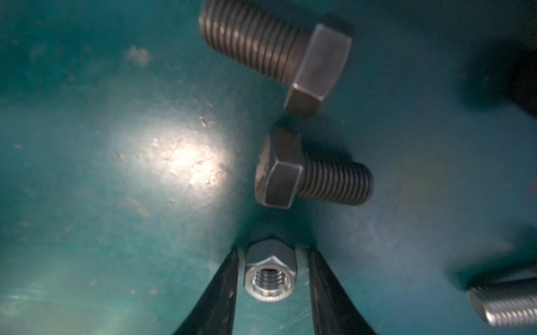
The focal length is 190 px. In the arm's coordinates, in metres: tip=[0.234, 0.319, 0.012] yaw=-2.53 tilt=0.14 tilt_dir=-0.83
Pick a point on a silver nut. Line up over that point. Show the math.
Silver nut: at (270, 278)
Spot straight below the gripper: (277, 271)
Error right in the picture: about -0.003 m
Error up in the picture: about 0.000 m
Picture right, in the arm's axes = (cos(yaw), sin(yaw)) = (cos(-2.53), sin(-2.53)) = (-0.819, -0.574)
Picture up, in the arm's axes = (-sin(yaw), cos(yaw)) = (0.574, -0.819)
Move = error right * picture right + error up * picture up = -0.003 * (-0.819, -0.574) + 0.000 * (0.574, -0.819) = (0.002, 0.002) m
Target = tip + move = (0.234, 0.319) + (0.002, 0.002) = (0.236, 0.321) m
Distance to move = sqrt(0.002^2 + 0.002^2) = 0.003 m
Lined up to begin with (within 0.02 m)? 0.003 < 0.02, so yes
